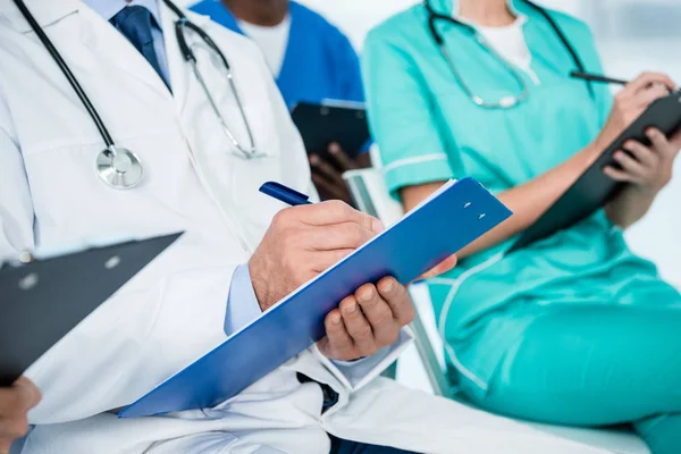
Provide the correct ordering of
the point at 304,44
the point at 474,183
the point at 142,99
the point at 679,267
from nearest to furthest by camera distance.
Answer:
1. the point at 474,183
2. the point at 142,99
3. the point at 304,44
4. the point at 679,267

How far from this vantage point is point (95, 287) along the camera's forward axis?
43cm

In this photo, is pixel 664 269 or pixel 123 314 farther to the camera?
pixel 664 269

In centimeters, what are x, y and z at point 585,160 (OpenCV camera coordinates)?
(36, -10, 102)

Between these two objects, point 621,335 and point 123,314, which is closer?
point 123,314

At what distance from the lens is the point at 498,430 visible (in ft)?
2.51

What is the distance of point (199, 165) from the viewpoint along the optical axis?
812mm

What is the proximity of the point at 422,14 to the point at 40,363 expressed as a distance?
0.87 m

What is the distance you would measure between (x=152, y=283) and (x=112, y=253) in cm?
27

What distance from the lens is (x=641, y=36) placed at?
9.58ft

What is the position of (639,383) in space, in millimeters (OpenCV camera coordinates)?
(374, 195, 867)

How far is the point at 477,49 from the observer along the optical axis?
117 centimetres

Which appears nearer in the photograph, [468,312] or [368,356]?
[368,356]

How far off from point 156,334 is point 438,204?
30 cm

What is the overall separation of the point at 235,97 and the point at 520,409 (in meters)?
0.57

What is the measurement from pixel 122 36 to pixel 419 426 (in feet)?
1.89

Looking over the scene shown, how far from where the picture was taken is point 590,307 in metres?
0.94

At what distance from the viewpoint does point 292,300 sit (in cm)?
56

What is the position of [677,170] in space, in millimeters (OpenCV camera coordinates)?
(1320, -220, 2715)

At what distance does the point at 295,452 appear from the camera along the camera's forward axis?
0.72m

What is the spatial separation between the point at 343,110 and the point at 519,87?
389 mm

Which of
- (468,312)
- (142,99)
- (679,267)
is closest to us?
(142,99)
